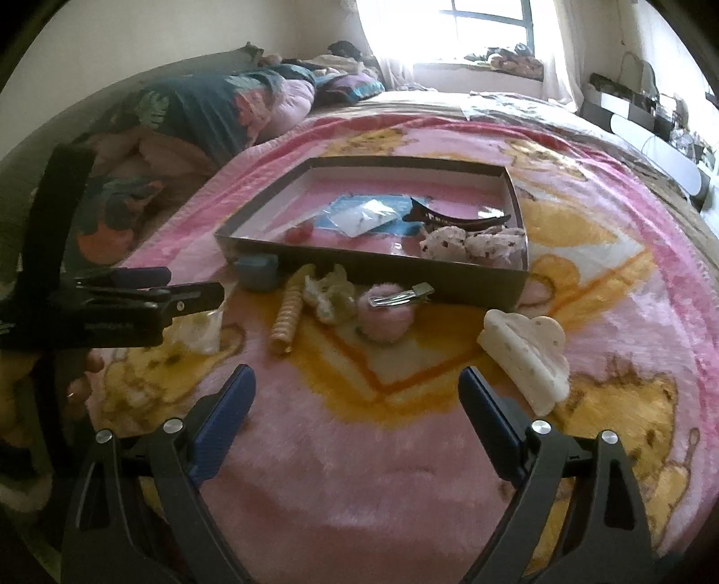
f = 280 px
From where the picture was taken, the spot at (x=518, y=334) is about 15.2 cm away.
Looking through the camera, the spot at (x=478, y=366) is about 16.5 cm away.
For the spot at (x=321, y=257) versus the spot at (x=574, y=378), the deeper object is the spot at (x=321, y=257).
Of the two, the spot at (x=320, y=467) and the spot at (x=245, y=185), the farther is the spot at (x=245, y=185).
